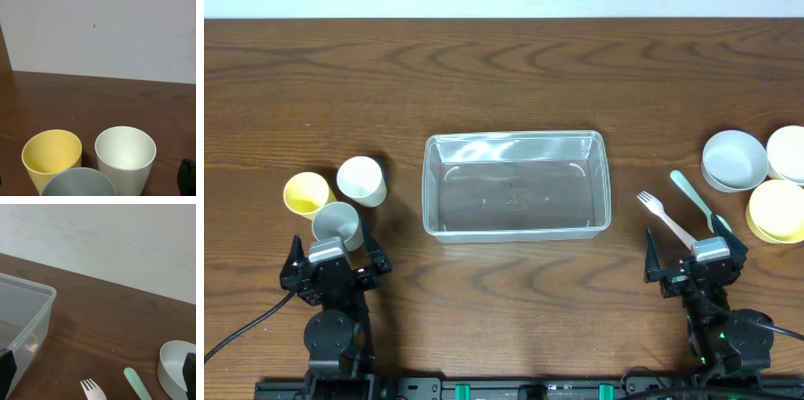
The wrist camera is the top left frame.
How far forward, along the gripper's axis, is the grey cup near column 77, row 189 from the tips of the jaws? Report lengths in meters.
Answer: 0.085m
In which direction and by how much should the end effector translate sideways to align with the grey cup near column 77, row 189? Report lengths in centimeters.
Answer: Left by 1.0cm
